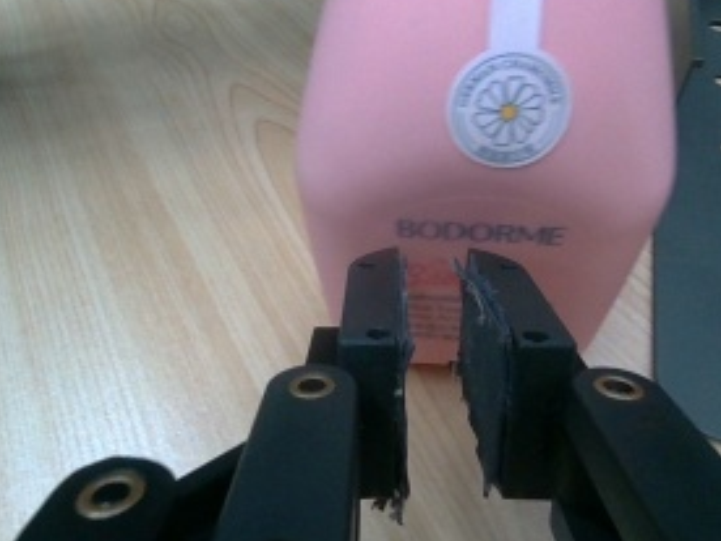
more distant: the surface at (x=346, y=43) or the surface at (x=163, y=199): surface at (x=163, y=199)
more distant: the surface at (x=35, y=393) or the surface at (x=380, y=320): surface at (x=35, y=393)
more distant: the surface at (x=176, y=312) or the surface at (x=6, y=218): surface at (x=6, y=218)
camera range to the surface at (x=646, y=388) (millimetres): 69
